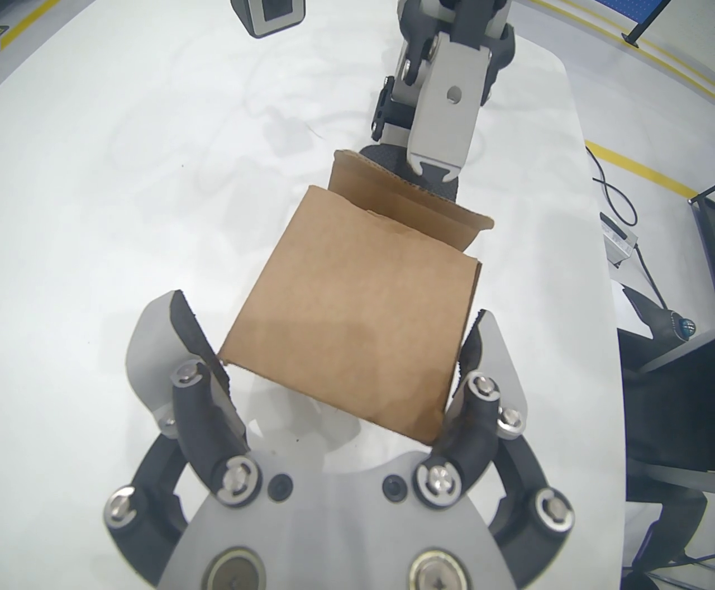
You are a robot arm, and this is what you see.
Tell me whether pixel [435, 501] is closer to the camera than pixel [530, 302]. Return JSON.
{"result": true}
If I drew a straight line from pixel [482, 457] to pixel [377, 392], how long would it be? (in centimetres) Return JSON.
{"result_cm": 3.7}
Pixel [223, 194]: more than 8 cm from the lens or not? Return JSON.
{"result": true}
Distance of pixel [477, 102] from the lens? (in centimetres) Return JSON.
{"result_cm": 9.7}
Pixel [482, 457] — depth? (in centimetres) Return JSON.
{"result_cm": 6.5}
